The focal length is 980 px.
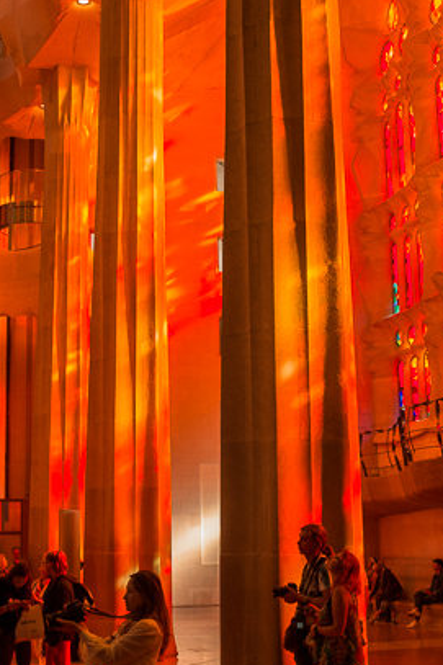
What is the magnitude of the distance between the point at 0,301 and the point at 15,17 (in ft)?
23.0

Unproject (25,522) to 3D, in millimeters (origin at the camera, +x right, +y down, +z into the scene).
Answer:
(-4675, 4516, 23055)

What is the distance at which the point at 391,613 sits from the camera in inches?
786

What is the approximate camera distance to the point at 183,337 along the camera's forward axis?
85.5 ft

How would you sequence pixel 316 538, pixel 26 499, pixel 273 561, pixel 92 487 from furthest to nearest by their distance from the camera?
pixel 26 499
pixel 92 487
pixel 273 561
pixel 316 538

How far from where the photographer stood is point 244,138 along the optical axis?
8.84 meters

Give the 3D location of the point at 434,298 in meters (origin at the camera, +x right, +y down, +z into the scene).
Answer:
(4.92, -0.78, 23.14)

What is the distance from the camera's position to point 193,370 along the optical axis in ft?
85.1

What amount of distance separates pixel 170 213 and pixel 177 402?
517cm

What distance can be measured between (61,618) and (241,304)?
14.5ft

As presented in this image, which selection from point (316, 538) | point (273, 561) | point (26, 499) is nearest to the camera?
point (316, 538)

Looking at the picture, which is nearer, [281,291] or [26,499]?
[281,291]

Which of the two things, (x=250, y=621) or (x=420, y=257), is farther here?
(x=420, y=257)

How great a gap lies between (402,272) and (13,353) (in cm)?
1060

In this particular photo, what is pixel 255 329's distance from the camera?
27.7 feet

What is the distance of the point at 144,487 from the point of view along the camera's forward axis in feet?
47.2

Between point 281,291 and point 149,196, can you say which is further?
point 149,196

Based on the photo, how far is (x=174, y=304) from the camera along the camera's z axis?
26270 millimetres

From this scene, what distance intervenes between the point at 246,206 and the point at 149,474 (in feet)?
22.1

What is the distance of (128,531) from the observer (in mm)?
14307

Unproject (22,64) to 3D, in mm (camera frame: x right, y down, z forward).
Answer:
(-4253, -5700, 21173)

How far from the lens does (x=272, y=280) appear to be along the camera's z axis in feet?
27.4

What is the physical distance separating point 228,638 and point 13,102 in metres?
18.9
